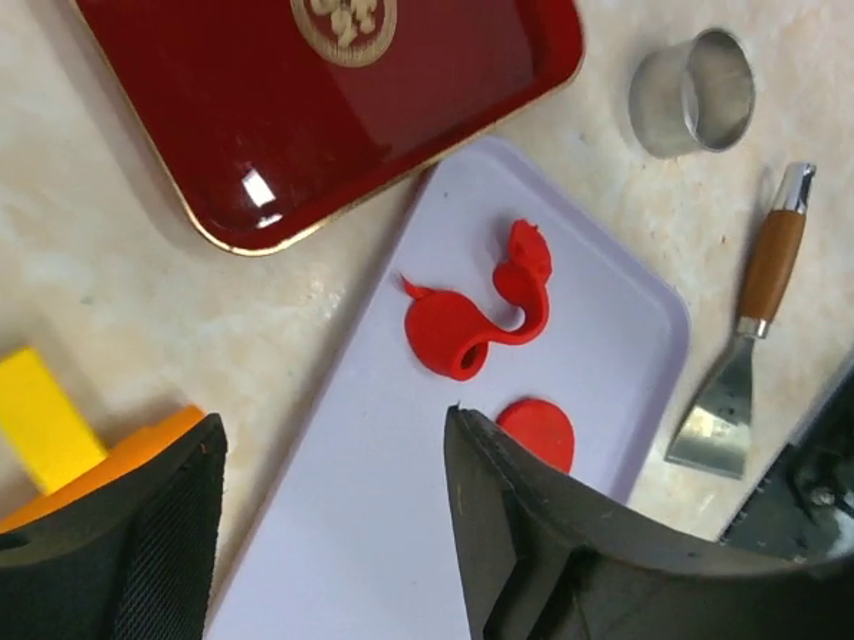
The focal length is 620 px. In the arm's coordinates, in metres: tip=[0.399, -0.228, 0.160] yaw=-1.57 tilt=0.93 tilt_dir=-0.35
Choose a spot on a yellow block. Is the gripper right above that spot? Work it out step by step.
Yellow block: at (15, 389)
Spot straight below the gripper: (215, 384)
Gap right in the picture ≈ -0.078 m
Gap up in the picture ≈ 0.003 m
Picture right, in the arm's axes = (cos(yaw), sin(yaw)) = (cos(-1.57), sin(-1.57)) = (0.001, -1.000)
Picture up, in the arm's axes = (-sin(yaw), cos(yaw)) = (1.000, 0.001)
Move = gap right × picture right + gap up × picture up = -0.078 × (0.001, -1.000) + 0.003 × (1.000, 0.001) = (0.003, 0.078) m
New position = tip + move = (0.399, -0.228) + (0.003, 0.078) = (0.402, -0.150) m
Length of the move = √(0.003² + 0.078²) = 0.078 m
Lined up (within 0.02 m)? 0.078 ≥ 0.02, so no
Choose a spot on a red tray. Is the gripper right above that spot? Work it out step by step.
Red tray: at (295, 111)
Spot straight below the gripper: (215, 384)
Gap right in the picture ≈ 0.034 m
Gap up in the picture ≈ 0.123 m
Picture right, in the arm's axes = (cos(yaw), sin(yaw)) = (cos(-1.57), sin(-1.57)) = (0.001, -1.000)
Picture up, in the arm's axes = (-sin(yaw), cos(yaw)) = (1.000, 0.001)
Move = gap right × picture right + gap up × picture up = 0.034 × (0.001, -1.000) + 0.123 × (1.000, 0.001) = (0.123, -0.034) m
New position = tip + move = (0.399, -0.228) + (0.123, -0.034) = (0.522, -0.262) m
Length of the move = √(0.123² + (-0.034)²) = 0.128 m
Lined up (within 0.02 m)? 0.128 ≥ 0.02, so no
